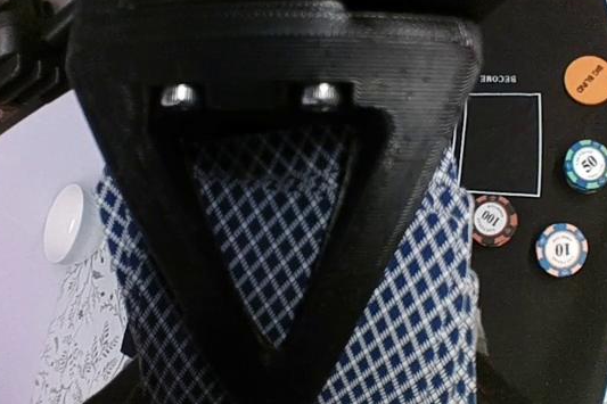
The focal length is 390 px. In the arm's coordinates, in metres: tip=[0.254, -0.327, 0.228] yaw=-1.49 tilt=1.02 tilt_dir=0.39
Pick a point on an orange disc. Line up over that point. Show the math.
Orange disc: pixel (589, 74)
Spot straight below the gripper: (310, 342)
Error right in the picture ≈ 0.174 m
Error up in the picture ≈ 0.190 m
Picture right, in the arm's axes = (cos(yaw), sin(yaw)) = (cos(-1.49), sin(-1.49)) = (0.081, -0.997)
Picture up, in the arm's axes = (-sin(yaw), cos(yaw)) = (0.997, 0.081)
Move = error right * picture right + error up * picture up = 0.174 * (0.081, -0.997) + 0.190 * (0.997, 0.081) = (0.204, -0.158) m
Goal = tip + move = (0.254, -0.327) + (0.204, -0.158) = (0.458, -0.485) m
Length of the move = sqrt(0.204^2 + (-0.158)^2) = 0.258 m
Already lined up (within 0.02 m)? 0.258 >= 0.02, so no
